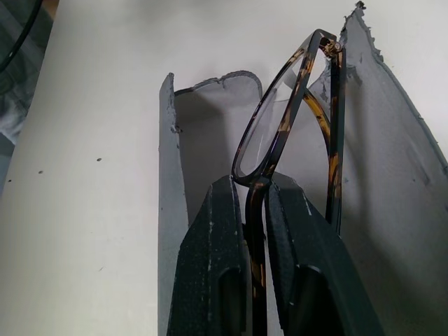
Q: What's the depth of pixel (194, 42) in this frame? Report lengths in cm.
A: 20.8 cm or so.
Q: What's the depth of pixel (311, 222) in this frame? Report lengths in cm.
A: 6.8 cm or so.
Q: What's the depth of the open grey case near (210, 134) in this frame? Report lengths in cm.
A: 15.9 cm or so.
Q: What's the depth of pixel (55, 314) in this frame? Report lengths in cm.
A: 12.5 cm or so.
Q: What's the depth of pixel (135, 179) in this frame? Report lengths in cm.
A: 15.4 cm or so.
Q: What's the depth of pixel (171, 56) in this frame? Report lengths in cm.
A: 20.4 cm or so.
